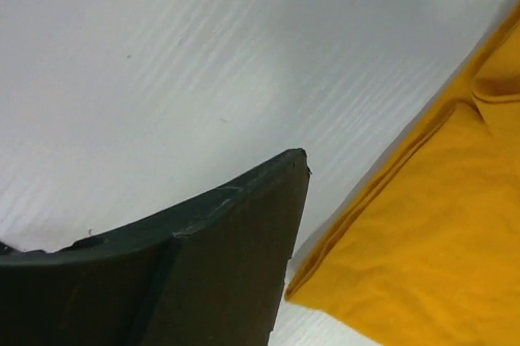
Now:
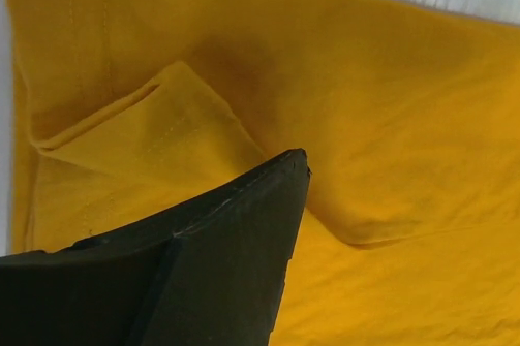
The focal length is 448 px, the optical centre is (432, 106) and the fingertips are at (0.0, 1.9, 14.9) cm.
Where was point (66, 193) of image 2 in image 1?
[453, 134]
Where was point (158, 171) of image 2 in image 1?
[517, 149]
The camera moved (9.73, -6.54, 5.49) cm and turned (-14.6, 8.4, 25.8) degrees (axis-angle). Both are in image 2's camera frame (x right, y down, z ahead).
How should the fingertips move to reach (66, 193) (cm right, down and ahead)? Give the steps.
Match in image 1: (453, 134)
Lens distortion: small
Without the rotation = (453, 134) rotated by (14.6, -8.4, -25.8) degrees = (373, 25)
Parallax in x = 373 − 66 = 307 px
Pixels from centre = 373 − 432 = -59 px
Depth = (focal length × move right − pixels from centre × move ahead) / parallax = (448 × 9.73 − (-59) × 5.49) / 307 = (4359.04 − (-323.91)) / 307 = 4682.95 / 307 = 15.3 cm
Right of the camera ≈ -12.7 cm
Down from the camera ≈ 3.0 cm
From the fingertips = (right, down, depth) − fingertips = (-12.7, 3.0, 15.3) − (0.0, 1.9, 14.9) = (-12.7, 1.1, 0.4) cm
Between the fingers? no
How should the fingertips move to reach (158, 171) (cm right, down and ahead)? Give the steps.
Match in image 1: (517, 149)
Lens distortion: small
Without the rotation = (517, 149) rotated by (14.6, -8.4, -25.8) degrees = (438, 11)
Parallax in x = 438 − 158 = 280 px
Pixels from centre = 438 − 432 = 6 px
Depth = (focal length × move right − pixels from centre × move ahead) / parallax = (448 × 9.73 − 6 × 5.49) / 280 = (4359.04 − 32.94) / 280 = 4326.1 / 280 = 15.5 cm
Right of the camera = (x − centre x) × depth / focal length = (158 − 432) × 15.5 / 448 = -9.5 cm
Down from the camera = (y − centre y) × depth / focal length = (171 − 106) × 15.5 / 448 = 2.2 cm
From the fingertips = (right, down, depth) − fingertips = (-9.5, 2.2, 15.5) − (0.0, 1.9, 14.9) = (-9.5, 0.3, 0.6) cm
Between the fingers? no
